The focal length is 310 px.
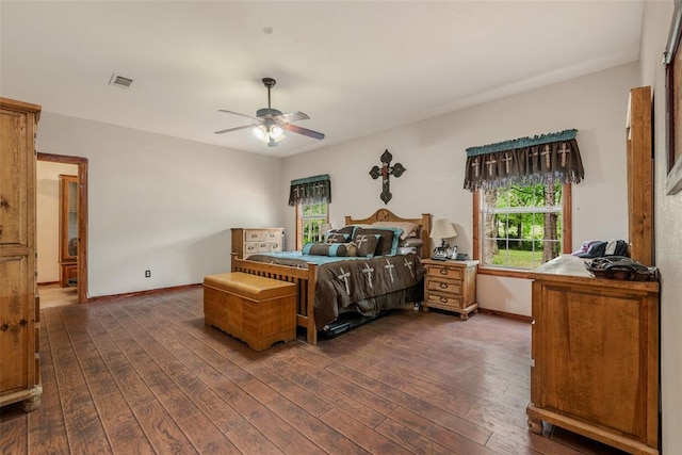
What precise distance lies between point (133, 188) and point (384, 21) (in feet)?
14.7

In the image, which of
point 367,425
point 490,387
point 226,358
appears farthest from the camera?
point 226,358

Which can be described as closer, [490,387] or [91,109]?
[490,387]

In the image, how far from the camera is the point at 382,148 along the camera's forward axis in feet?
16.5

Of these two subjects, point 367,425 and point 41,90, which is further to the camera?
point 41,90

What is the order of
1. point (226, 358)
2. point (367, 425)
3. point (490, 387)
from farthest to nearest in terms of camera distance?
point (226, 358) > point (490, 387) > point (367, 425)

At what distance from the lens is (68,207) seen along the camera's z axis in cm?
576

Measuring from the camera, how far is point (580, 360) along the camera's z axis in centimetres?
154

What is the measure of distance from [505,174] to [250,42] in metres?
3.06

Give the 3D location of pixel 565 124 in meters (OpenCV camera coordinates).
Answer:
(2.41, -1.11, 3.31)

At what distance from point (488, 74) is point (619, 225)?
6.46 ft

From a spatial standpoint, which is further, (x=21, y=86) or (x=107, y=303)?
(x=107, y=303)

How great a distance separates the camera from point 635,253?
69.7 inches

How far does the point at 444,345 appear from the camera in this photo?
2.83 meters

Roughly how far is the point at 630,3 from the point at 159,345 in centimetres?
460

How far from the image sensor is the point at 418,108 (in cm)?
404

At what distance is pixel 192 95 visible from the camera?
363cm

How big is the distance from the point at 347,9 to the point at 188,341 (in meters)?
3.11

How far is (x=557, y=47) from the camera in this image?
2.69m

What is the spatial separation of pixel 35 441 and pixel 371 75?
142 inches

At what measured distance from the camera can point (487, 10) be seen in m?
2.20

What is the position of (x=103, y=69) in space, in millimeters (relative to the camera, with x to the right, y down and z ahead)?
(-2328, -1549, 3027)

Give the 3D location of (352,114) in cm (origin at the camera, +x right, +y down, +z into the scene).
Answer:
(16, -157, 427)
